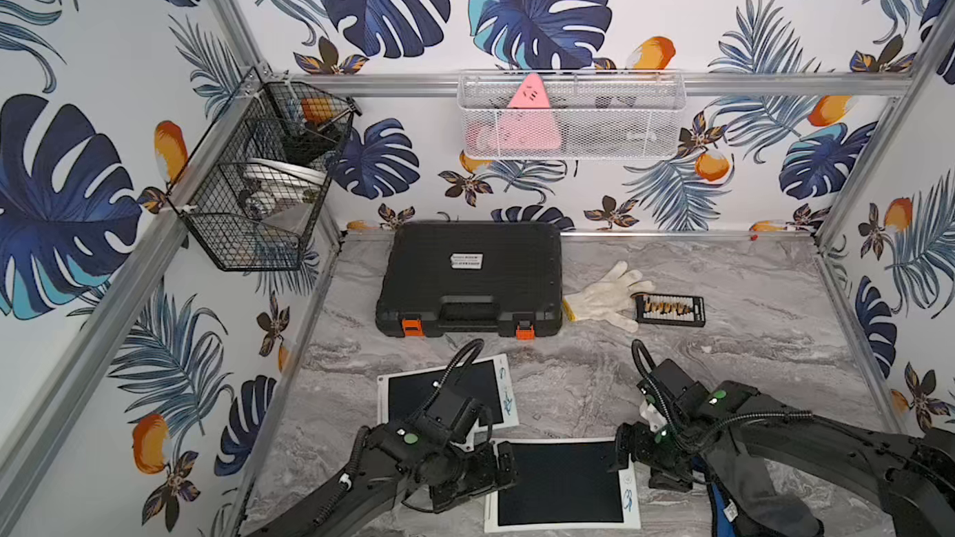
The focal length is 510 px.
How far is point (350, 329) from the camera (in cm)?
107.7
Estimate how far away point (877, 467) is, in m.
0.472
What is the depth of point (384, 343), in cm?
105.2
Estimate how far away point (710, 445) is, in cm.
63.0
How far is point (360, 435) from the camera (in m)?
0.571
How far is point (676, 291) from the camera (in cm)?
114.2
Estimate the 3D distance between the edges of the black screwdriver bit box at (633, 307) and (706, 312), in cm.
15.2
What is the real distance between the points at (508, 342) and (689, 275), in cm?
44.2
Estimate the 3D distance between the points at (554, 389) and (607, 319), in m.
0.193
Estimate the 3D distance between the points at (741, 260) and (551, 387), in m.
0.553
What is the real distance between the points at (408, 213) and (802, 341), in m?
0.929
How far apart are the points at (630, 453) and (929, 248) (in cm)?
66.7
